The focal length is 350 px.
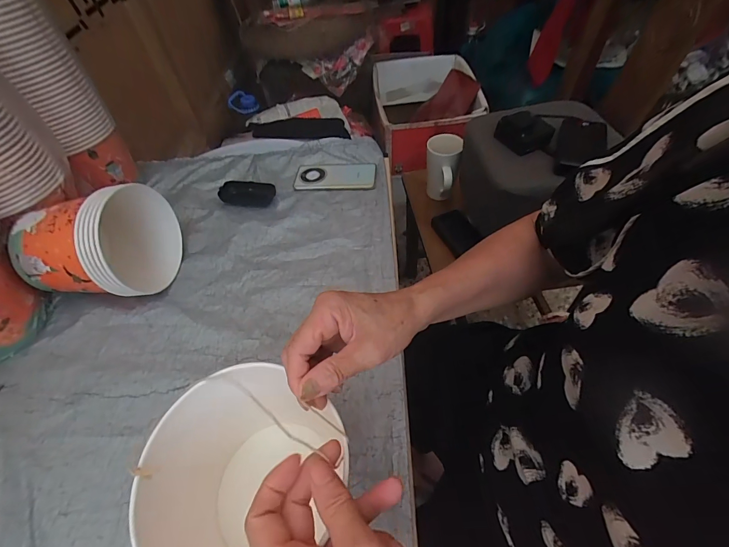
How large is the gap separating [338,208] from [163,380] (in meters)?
0.388

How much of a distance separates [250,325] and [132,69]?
2.808ft

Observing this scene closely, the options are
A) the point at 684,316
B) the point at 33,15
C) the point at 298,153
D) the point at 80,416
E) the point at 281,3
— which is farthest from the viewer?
the point at 281,3

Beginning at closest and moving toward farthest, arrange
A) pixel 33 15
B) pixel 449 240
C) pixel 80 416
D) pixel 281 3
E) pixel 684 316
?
1. pixel 684 316
2. pixel 80 416
3. pixel 33 15
4. pixel 449 240
5. pixel 281 3

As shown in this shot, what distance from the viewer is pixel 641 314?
24.3cm

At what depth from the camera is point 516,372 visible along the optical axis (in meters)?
0.420

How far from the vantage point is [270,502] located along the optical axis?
0.769 ft

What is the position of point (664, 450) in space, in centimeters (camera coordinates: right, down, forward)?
(17.3, 10.3, 21.3)

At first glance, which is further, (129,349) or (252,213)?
(252,213)

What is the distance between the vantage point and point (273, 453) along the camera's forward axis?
389 millimetres

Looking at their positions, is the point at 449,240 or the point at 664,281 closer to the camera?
the point at 664,281

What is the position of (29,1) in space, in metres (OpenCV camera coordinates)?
(-0.479, -0.389, 0.470)

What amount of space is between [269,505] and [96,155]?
67.4 cm

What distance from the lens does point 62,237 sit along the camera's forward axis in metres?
0.438

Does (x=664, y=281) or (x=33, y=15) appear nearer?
(x=664, y=281)

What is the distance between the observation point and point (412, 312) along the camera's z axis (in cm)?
30.2

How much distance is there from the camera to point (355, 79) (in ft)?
4.353

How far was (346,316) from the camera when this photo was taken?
28.1 cm

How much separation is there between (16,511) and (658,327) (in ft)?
2.030

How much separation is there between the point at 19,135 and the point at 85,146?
0.107 metres

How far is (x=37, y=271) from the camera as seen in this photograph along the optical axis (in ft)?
1.518

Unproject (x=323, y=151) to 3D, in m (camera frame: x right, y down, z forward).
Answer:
(-0.090, -0.263, 0.744)

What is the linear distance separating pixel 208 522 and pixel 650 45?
96.8 centimetres
